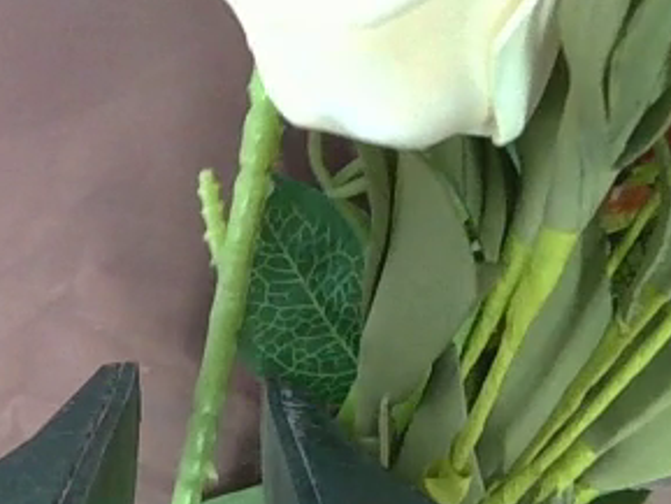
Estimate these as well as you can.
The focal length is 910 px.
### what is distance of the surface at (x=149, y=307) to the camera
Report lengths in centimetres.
Depth: 16.1 centimetres.

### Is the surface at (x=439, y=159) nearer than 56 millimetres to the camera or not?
nope

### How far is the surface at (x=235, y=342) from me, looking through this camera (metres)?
The camera is 0.142 metres from the surface at (x=235, y=342).

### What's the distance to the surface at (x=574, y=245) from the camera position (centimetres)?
I'd estimate 11.3 centimetres.

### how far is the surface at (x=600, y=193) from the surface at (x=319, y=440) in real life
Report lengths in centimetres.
I get 4.3 centimetres.

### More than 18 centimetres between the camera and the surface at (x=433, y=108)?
nope

